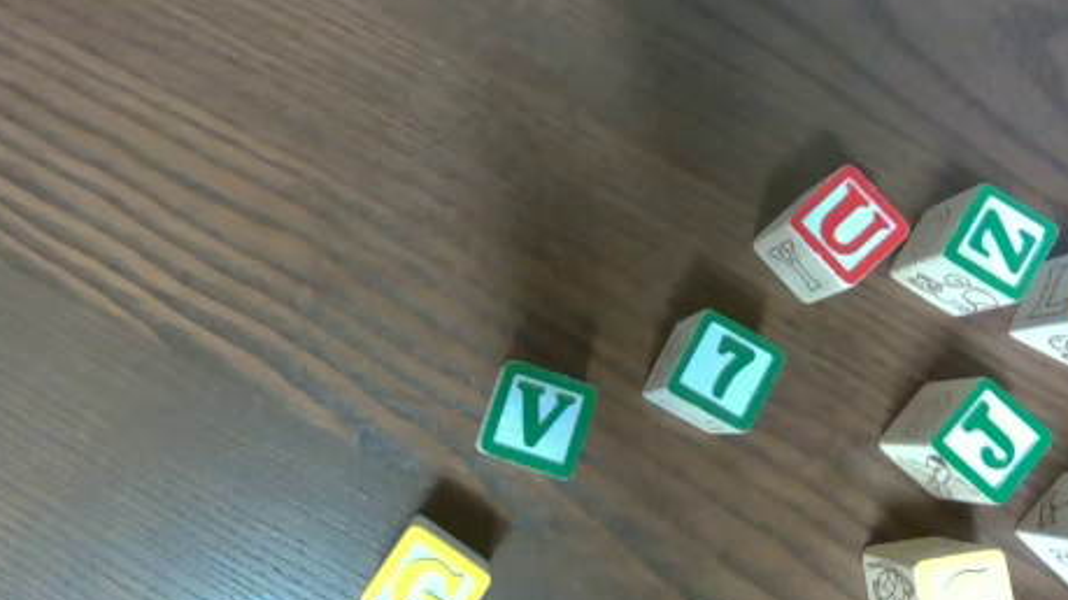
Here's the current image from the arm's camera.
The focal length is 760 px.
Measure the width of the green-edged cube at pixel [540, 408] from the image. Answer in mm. Somewhere near 31 millimetres.
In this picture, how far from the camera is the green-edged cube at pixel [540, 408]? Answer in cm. Close to 23.3 centimetres.
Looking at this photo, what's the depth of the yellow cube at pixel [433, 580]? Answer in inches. 9.0 inches.
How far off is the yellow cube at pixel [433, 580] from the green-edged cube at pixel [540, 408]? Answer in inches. Around 2.4 inches, point to point.
